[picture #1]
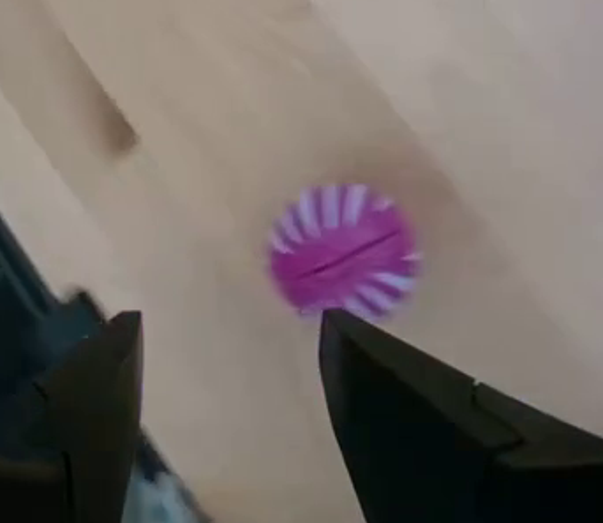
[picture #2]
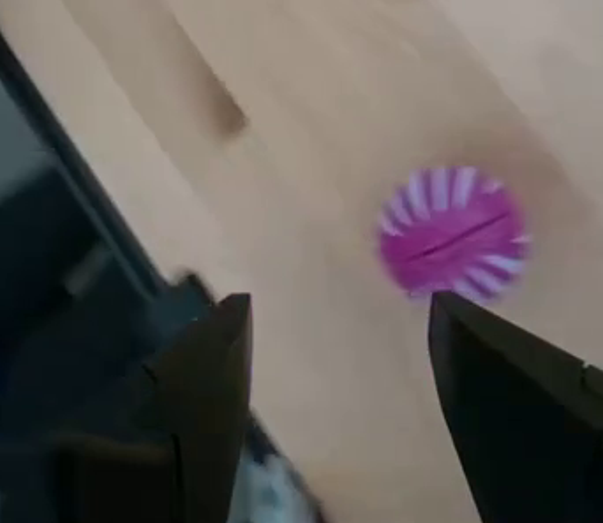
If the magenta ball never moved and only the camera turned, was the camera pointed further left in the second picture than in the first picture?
Yes
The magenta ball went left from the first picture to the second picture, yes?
No
